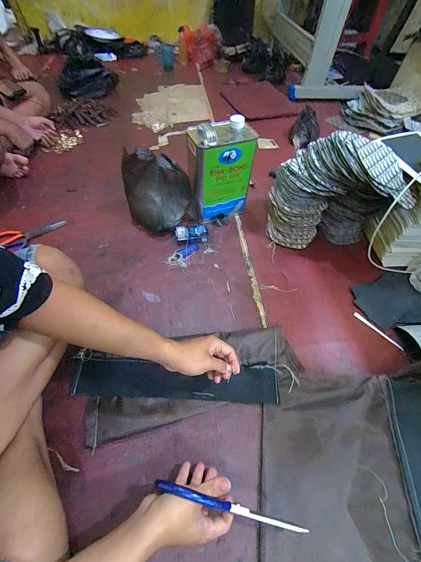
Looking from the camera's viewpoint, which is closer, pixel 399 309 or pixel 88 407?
pixel 88 407

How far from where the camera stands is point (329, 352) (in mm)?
573

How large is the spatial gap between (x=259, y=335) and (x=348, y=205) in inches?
17.24

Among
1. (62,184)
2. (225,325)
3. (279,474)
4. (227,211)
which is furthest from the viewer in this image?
(62,184)

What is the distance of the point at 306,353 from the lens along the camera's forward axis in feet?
1.863

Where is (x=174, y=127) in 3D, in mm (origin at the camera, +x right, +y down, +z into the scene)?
(-173, -744, 1195)

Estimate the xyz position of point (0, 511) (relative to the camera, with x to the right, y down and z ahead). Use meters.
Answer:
(-0.275, 0.302, 0.324)

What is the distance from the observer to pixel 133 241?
762mm

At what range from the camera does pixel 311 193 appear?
2.117 feet

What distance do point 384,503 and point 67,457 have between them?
21.22 inches

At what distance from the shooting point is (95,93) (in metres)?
1.491

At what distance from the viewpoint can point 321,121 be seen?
1339 millimetres

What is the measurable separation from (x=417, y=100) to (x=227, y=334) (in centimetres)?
154.7

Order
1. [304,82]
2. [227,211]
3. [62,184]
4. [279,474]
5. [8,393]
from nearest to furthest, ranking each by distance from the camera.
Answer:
[8,393], [279,474], [227,211], [62,184], [304,82]

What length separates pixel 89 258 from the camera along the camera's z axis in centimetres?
72.0

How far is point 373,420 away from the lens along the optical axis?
46.5cm

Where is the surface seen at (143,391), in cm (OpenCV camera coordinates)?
(-13.6, 22.4, 50.2)

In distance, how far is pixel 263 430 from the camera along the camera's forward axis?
1.566ft

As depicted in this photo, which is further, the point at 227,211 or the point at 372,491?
the point at 227,211

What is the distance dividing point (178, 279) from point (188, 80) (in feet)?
6.296

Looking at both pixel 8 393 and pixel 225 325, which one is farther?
pixel 225 325

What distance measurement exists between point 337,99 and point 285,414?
5.301ft

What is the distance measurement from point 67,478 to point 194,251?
559 millimetres
